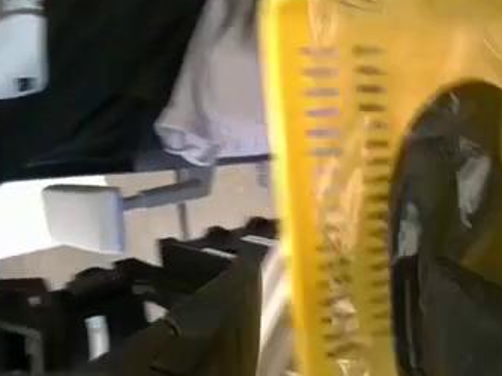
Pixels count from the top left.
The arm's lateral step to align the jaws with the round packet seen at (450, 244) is 3cm to the right.
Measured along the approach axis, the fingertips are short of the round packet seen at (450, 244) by 3cm.
